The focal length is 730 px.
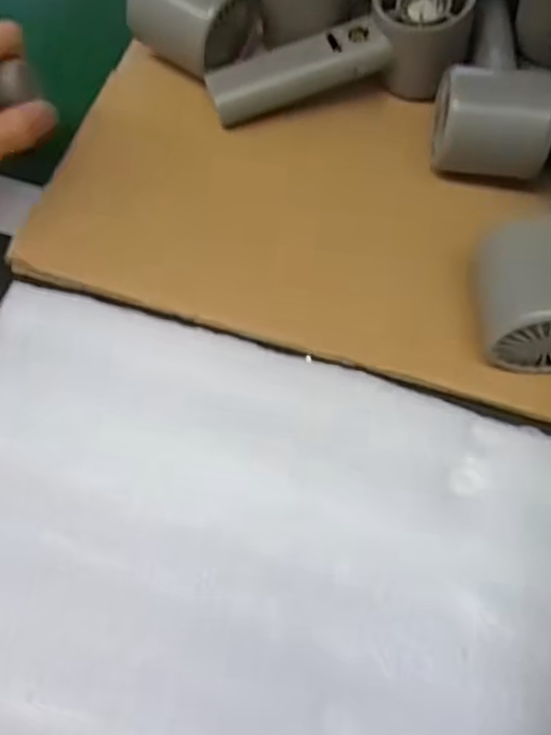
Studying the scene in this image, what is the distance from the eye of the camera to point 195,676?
0.989ft

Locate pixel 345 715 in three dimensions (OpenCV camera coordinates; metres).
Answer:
(0.028, 0.140, 0.294)

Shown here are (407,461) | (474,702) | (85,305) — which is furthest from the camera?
(85,305)

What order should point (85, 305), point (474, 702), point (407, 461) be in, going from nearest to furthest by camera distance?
point (474, 702)
point (407, 461)
point (85, 305)

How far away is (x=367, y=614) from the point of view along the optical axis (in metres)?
0.310

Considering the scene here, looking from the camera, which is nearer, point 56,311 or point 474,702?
point 474,702

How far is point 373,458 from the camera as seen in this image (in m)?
0.340

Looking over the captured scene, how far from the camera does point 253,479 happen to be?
336 mm

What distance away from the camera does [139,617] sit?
0.311 metres

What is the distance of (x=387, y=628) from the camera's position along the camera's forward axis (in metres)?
0.308

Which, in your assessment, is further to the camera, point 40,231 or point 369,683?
point 40,231

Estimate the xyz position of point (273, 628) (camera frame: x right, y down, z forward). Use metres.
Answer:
(-0.001, 0.110, 0.308)

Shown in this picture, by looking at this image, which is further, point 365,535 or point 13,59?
point 13,59

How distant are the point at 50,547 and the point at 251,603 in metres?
0.093

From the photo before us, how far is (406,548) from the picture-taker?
32.3 centimetres

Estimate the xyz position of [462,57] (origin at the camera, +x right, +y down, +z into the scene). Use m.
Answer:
(0.111, -0.185, 0.429)

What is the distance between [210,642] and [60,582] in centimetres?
7.0

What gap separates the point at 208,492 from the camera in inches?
13.16

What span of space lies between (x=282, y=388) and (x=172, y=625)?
119 mm

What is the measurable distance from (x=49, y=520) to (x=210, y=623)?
85mm

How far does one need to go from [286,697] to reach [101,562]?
98 mm

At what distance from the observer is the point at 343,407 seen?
0.352 metres

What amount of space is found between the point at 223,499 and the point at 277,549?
0.034m
